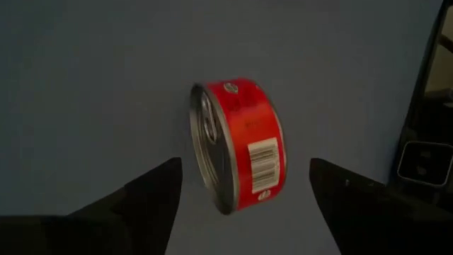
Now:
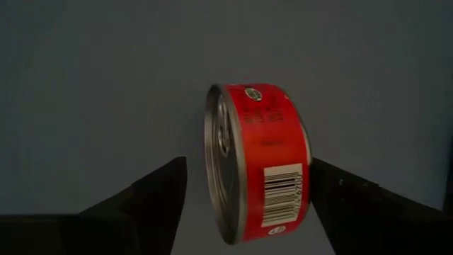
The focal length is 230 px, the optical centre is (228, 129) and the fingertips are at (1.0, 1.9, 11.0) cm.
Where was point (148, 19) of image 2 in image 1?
[149, 20]
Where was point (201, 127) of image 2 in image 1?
[186, 124]
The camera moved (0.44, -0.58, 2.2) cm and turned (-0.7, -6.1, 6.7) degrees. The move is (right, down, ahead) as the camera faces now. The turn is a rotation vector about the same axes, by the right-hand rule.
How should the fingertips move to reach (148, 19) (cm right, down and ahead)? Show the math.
Same point in image 1: (149, 20)
Lens distortion: small
With the camera's turn undone = (149, 20) rotated by (0.7, 6.1, -6.7) degrees = (163, 28)
Shift in x = 163 - 148 = 15 px
Pixels from centre = 163 - 228 = -65 px
Depth = (focal length * move right - pixels from centre * move ahead) / shift = (230 * 0.44 - (-65) * 2.2) / 15 = (101.2 - (-143)) / 15 = 244.2 / 15 = 16.3 cm
Right of the camera = (x - centre x) * depth / focal length = (148 - 228) * 16.3 / 230 = -5.7 cm
Down from the camera = (y - centre y) * depth / focal length = (19 - 129) * 16.3 / 230 = -7.8 cm
From the fingertips = (right, down, depth) - fingertips = (-5.7, -7.8, 16.3) - (1.0, 1.9, 11.0) = (-6.7, -9.7, 5.3) cm
Between the fingers? no
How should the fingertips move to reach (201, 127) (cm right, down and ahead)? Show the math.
Same point in image 1: (186, 124)
Lens distortion: small
With the camera's turn undone = (186, 124) rotated by (0.7, 6.1, -6.7) degrees = (210, 125)
Shift in x = 210 - 201 = 9 px, too small to triangulate
Depth ≈ 16.7 cm
Right of the camera = (x - centre x) * depth / focal length = (201 - 228) * 16.7 / 230 = -2.0 cm
Down from the camera = (y - centre y) * depth / focal length = (127 - 129) * 16.7 / 230 = -0.1 cm
From the fingertips = (right, down, depth) - fingertips = (-2.0, -0.1, 16.7) - (1.0, 1.9, 11.0) = (-3.0, -2.0, 5.7) cm
Between the fingers? no
